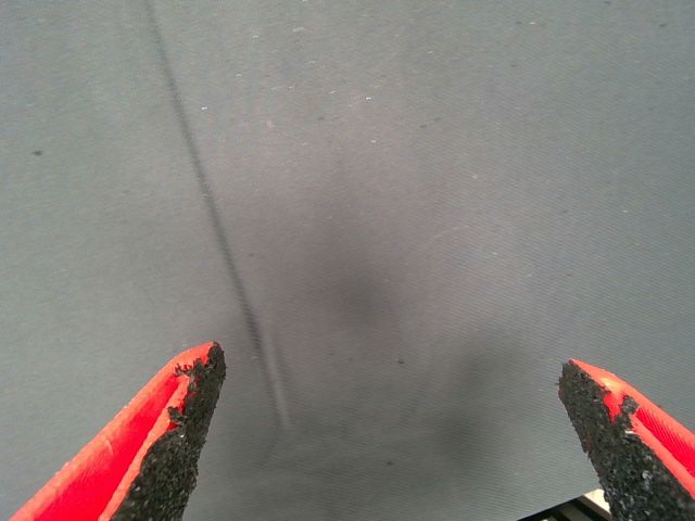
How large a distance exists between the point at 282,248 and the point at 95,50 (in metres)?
0.081

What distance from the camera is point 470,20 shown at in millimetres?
139

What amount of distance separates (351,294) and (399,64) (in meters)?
0.078

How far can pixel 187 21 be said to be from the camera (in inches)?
4.99

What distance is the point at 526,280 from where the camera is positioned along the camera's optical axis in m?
0.155

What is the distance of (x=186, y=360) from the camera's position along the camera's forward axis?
8.7 centimetres

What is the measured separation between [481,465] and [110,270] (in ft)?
0.495

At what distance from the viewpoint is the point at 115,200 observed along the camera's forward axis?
0.131 metres

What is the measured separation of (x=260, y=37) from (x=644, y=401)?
0.138 metres

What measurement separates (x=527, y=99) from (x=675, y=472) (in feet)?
0.397

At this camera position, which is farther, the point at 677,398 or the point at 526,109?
the point at 677,398

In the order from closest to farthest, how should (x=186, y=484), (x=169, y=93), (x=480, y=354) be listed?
(x=186, y=484)
(x=169, y=93)
(x=480, y=354)

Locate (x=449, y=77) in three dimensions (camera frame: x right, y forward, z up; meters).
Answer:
(0.032, 0.141, 0.063)

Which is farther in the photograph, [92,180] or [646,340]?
[646,340]

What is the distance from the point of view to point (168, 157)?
5.17 inches

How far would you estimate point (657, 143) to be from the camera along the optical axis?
0.155 meters

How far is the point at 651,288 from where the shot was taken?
6.41 inches

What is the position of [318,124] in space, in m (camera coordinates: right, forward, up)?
(-0.012, 0.137, 0.046)

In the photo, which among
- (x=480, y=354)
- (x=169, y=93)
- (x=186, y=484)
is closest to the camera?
(x=186, y=484)

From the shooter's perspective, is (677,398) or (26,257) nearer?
(26,257)

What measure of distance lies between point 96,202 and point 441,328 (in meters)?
0.122

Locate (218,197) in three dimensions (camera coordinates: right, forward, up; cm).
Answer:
(-4.4, 13.5, 2.2)

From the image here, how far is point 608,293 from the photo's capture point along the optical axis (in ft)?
0.527
